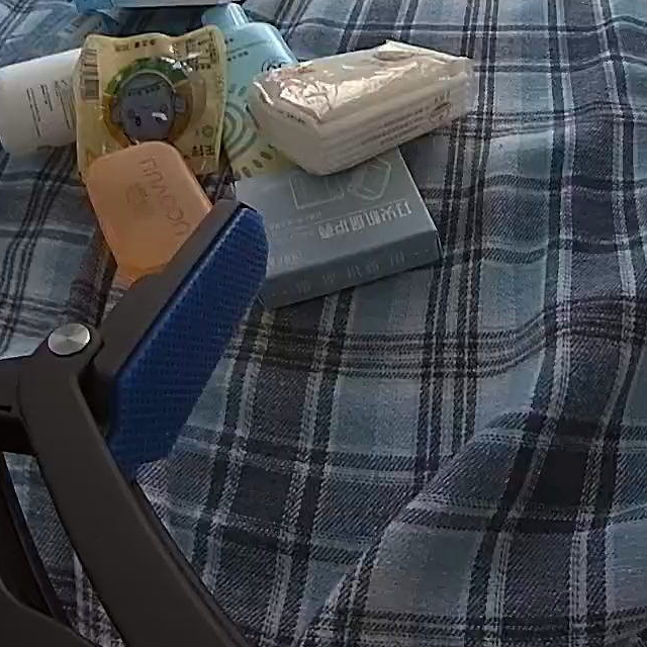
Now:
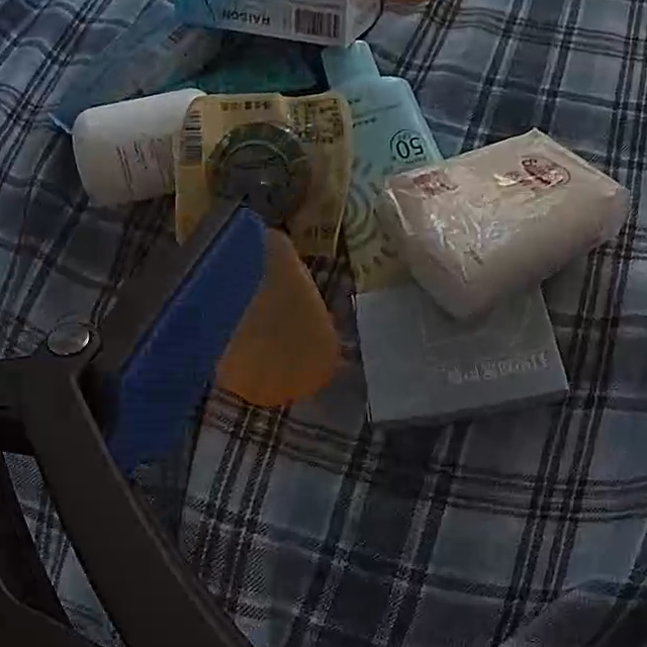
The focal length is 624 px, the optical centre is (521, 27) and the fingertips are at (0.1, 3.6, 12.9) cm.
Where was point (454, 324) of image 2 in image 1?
[320, 183]
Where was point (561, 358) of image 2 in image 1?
[431, 217]
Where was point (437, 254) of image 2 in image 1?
[293, 110]
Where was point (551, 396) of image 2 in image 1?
[424, 248]
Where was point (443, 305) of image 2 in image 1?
[307, 166]
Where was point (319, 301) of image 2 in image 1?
[203, 198]
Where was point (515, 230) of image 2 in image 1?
[367, 91]
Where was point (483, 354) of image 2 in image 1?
[351, 210]
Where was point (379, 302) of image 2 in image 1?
[255, 186]
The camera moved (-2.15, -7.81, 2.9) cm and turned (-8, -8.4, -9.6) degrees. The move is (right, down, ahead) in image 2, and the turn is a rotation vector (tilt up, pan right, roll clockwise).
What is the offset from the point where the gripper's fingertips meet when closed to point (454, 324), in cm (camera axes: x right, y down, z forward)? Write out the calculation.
Match in image 1: (320, 183)
Lens distortion: large, but it has little effect on this depth
With the camera's turn undone = (320, 183) rotated by (8, 8.4, 9.6) degrees = (405, 63)
Shift in y = 63 - 324 = -261 px
Pixels from centre = 63 - 27 = 36 px
Depth = (focal length · move down - pixels from centre · move ahead) / shift = (624 · (-7.81) - 36 · 2.9) / (-261) = (-4873.44 - 104.4) / (-261) = -4977.84 / (-261) = 19.1 cm
Right of the camera ≈ -2.2 cm
Down from the camera ≈ 9.9 cm
From the fingertips = (right, down, depth) - fingertips = (-2.2, 9.9, 19.1) - (0.1, 3.6, 12.9) = (-2.3, 6.3, 6.2) cm
Between the fingers? no
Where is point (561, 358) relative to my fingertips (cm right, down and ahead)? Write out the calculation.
Match in image 1: (431, 217)
Lens distortion: too large to triangulate
Estimated depth ≈ 17.7 cm
Right of the camera ≈ 1.3 cm
Down from the camera ≈ 10.4 cm
From the fingertips = (right, down, depth) - fingertips = (1.3, 10.4, 17.7) - (0.1, 3.6, 12.9) = (1.2, 6.8, 4.8) cm
Between the fingers? no
